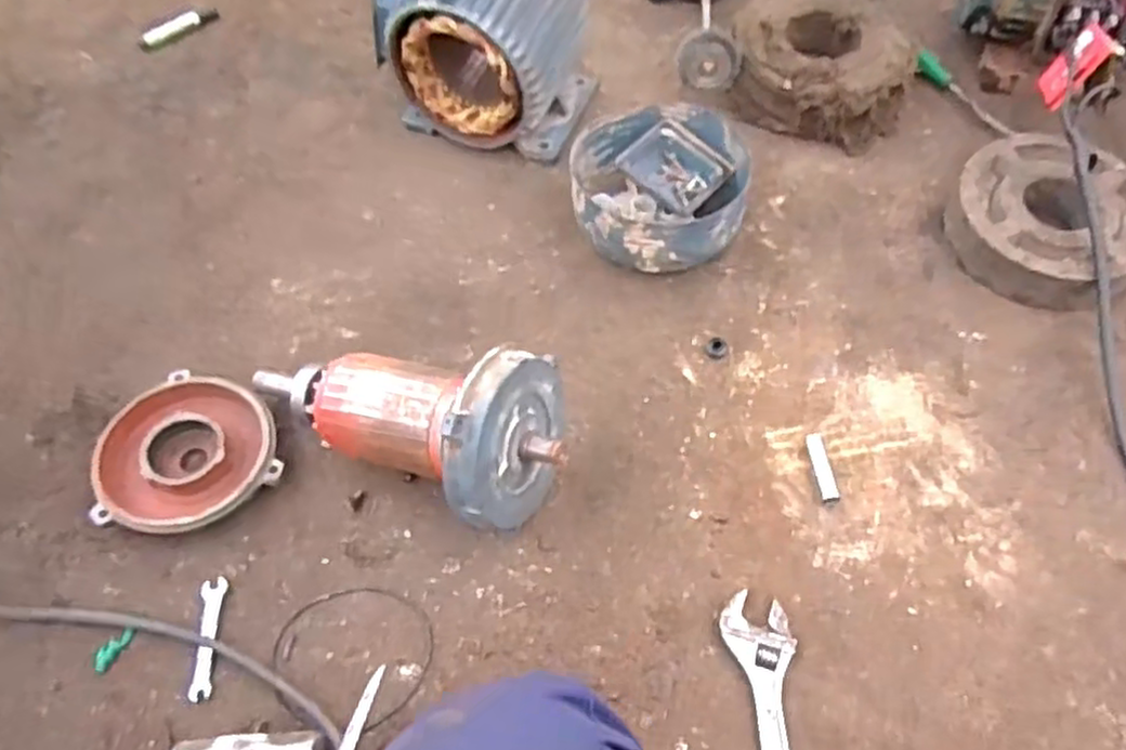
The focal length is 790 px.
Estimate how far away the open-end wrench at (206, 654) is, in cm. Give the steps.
Opposite edges: (216, 578), (195, 703)
True span across the line of sight ≈ 12.6 cm
Apparent span = √((216 - 195)² + (703 - 578)²) = 127 px
Distance from the camera = focal length · true span / apparent span = 790 · 12.6 / 127 = 78.4 cm
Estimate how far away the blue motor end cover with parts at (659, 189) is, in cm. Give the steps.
Opposite edges: (569, 187), (749, 187)
True span across the line of sight ≈ 22.6 cm
Apparent span = 749 - 569 = 180 px
Distance from the camera = focal length · true span / apparent span = 790 · 22.6 / 180 = 99.2 cm
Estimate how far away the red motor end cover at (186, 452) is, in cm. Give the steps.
Opposite edges: (89, 462), (283, 463)
True span across the line of sight ≈ 20.9 cm
Apparent span = √((283 - 89)² + (463 - 462)²) = 194 px
Distance from the camera = focal length · true span / apparent span = 790 · 20.9 / 194 = 85.1 cm
